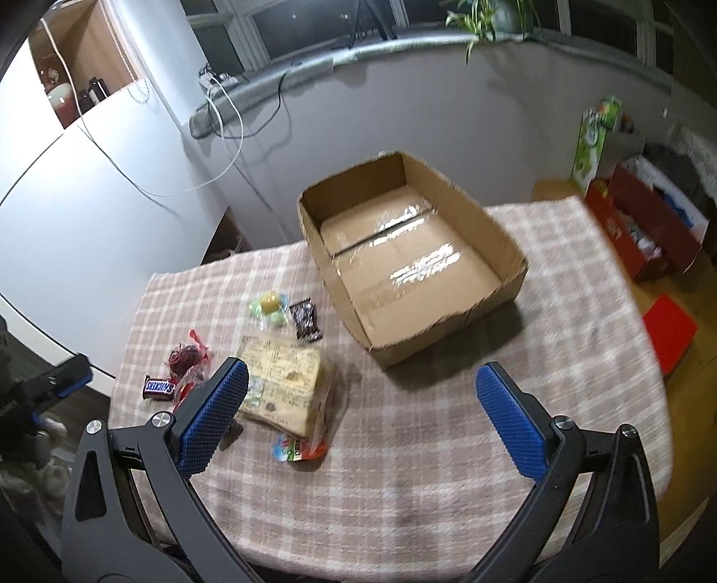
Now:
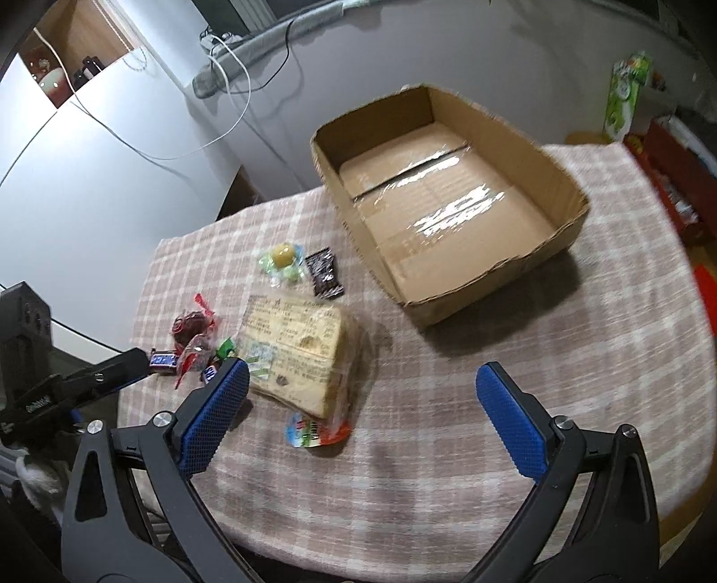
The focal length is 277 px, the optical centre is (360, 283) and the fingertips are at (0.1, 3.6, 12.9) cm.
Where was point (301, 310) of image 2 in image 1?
[288, 350]
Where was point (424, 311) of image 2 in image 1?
[385, 354]
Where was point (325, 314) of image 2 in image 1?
[307, 354]
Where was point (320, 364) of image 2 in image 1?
[303, 394]
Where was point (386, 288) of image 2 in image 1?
[355, 335]
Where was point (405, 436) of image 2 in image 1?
[372, 453]
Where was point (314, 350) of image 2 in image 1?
[298, 382]
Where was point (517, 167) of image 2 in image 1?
[472, 230]
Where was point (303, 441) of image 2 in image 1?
[288, 456]
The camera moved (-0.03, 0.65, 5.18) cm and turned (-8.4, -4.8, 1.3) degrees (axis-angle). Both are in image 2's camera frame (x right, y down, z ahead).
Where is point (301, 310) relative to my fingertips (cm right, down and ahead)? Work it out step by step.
Match in image 1: (288, 350)
Lens distortion: too large to triangulate
Depth by eye ≈ 20.9 cm
Right of the camera = (x - centre x) * depth / focal length = (301 - 360) * 20.9 / 277 = -4.5 cm
Down from the camera = (y - centre y) * depth / focal length = (310 - 283) * 20.9 / 277 = 2.0 cm
Offset = (right, down, depth) - fingertips = (-4.5, 2.0, 20.9) - (0.1, 3.6, 12.9) = (-4.6, -1.6, 8.0) cm
Would closing now pinch that exact spot? no
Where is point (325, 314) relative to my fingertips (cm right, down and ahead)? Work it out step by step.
Match in image 1: (307, 354)
Lens distortion: small
Corrected for the turn = (307, 354) rotated by (8.4, 4.8, -1.3) degrees = (333, 312)
Parallax in x = 333 - 325 = 8 px, too small to triangulate
Depth by eye ≈ 19.8 cm
Right of the camera = (x - centre x) * depth / focal length = (325 - 360) * 19.8 / 277 = -2.5 cm
Down from the camera = (y - centre y) * depth / focal length = (314 - 283) * 19.8 / 277 = 2.2 cm
Offset = (right, down, depth) - fingertips = (-2.5, 2.2, 19.8) - (0.1, 3.6, 12.9) = (-2.6, -1.4, 6.9) cm
Would closing now pinch that exact spot? no
